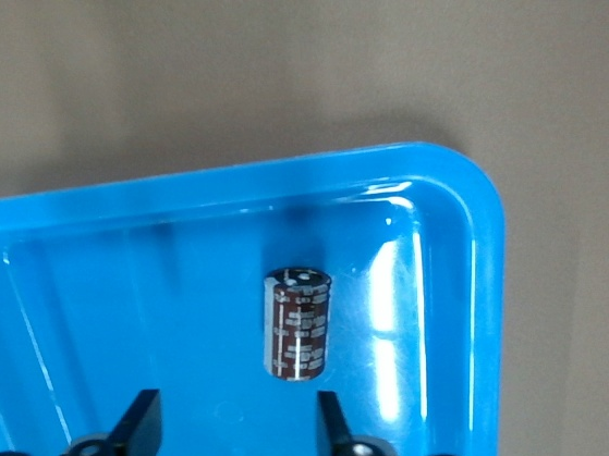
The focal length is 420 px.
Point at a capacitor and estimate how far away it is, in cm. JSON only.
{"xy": [296, 324], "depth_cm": 18.2}
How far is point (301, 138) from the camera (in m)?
0.19
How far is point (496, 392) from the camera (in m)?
0.18
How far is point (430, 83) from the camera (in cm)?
17.3
